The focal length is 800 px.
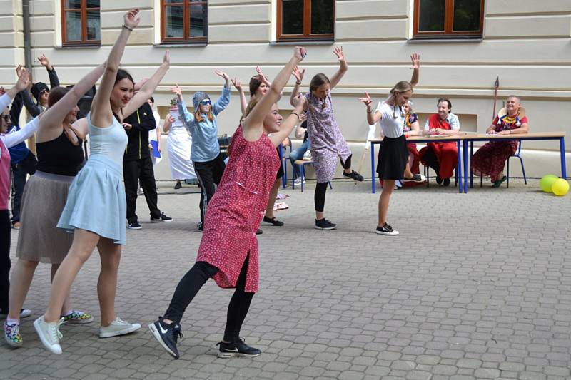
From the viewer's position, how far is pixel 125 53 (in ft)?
57.8

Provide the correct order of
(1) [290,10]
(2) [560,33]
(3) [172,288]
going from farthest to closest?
1. (1) [290,10]
2. (2) [560,33]
3. (3) [172,288]

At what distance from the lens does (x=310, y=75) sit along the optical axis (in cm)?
1524

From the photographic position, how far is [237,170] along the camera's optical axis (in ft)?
15.7

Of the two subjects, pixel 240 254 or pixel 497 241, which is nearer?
pixel 240 254

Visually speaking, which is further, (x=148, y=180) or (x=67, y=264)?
(x=148, y=180)

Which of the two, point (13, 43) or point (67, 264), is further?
point (13, 43)

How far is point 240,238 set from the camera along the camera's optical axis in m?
4.75

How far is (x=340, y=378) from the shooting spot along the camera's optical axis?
14.9ft

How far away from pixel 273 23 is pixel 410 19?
288 centimetres

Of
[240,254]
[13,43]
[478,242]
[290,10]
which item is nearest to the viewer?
[240,254]

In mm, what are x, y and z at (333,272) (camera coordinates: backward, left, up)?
(-7199, -435, -748)

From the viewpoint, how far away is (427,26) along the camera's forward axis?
14.3 m

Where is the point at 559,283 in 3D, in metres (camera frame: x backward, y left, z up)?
(-6.59, -2.26, -0.77)

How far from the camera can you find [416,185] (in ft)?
43.0

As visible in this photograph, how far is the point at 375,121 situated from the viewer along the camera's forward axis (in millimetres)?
8883

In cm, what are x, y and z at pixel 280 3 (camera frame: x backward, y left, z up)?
(-1580, 9, 371)

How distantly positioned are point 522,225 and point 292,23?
25.8ft

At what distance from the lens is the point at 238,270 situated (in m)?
4.75

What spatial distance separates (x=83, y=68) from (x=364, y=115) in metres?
7.11

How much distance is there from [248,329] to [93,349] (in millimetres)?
1048

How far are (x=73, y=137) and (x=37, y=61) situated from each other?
14596 millimetres

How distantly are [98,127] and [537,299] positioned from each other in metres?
3.52
